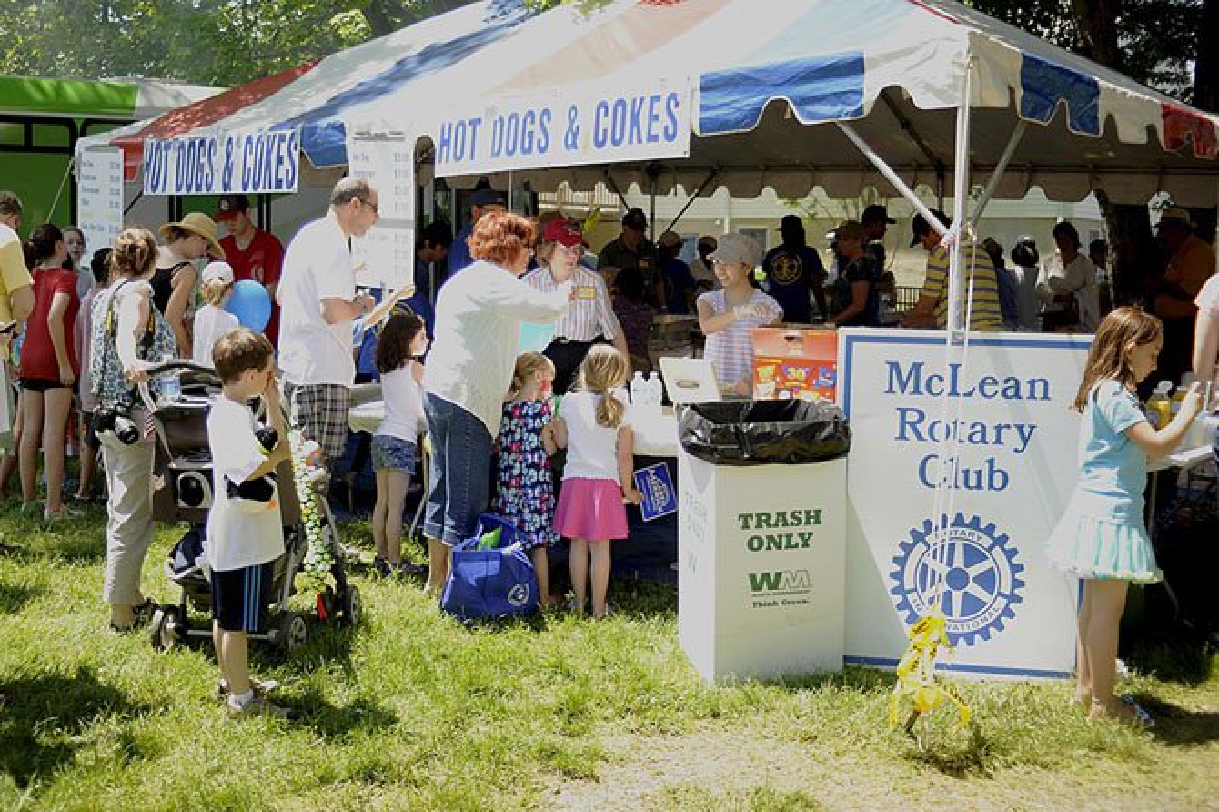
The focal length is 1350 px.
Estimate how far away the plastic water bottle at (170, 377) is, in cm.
556.6
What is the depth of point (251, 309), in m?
7.809
